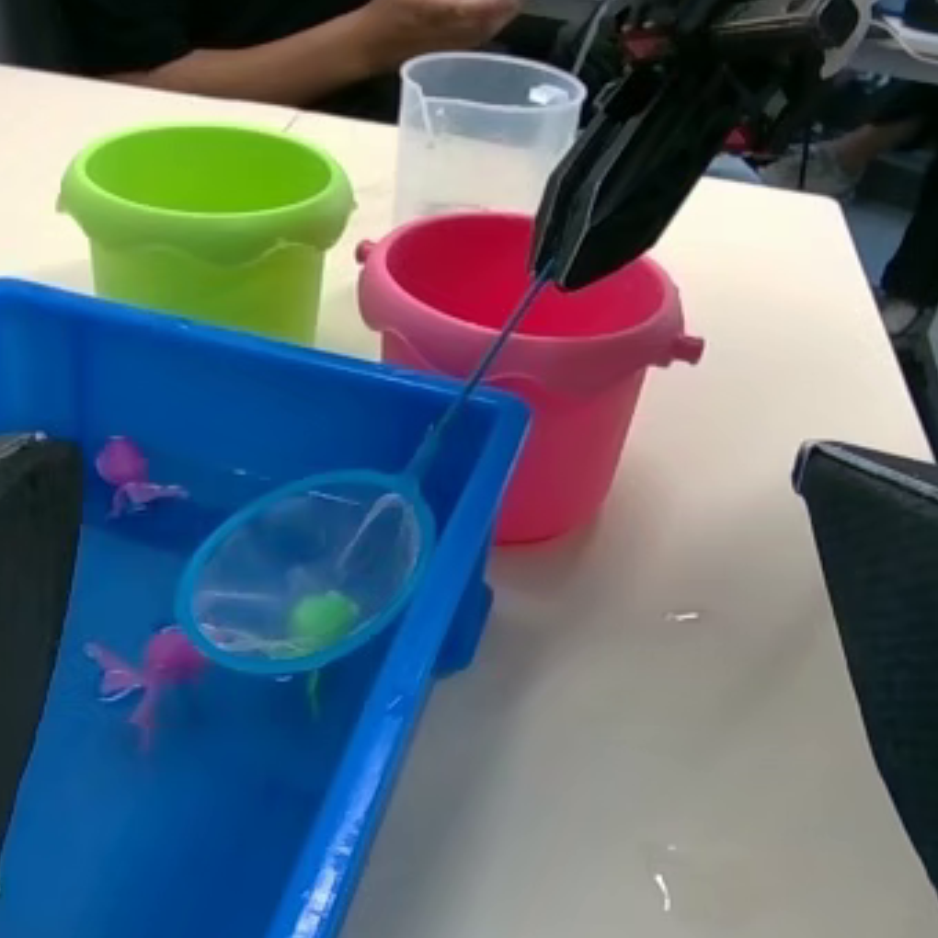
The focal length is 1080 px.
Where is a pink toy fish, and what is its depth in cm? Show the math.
Pixel: (122, 467)
Edge pixels: (126, 439), (148, 504)
Apparent span = √((148 - 126)² + (504 - 439)²) = 69 px
Actual span ≈ 2.6 cm
Distance from the camera = focal length × actual span / apparent span = 1080 × 2.6 / 69 = 40.7 cm
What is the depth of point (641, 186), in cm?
31.2
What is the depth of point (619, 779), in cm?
32.2
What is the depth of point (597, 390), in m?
0.356
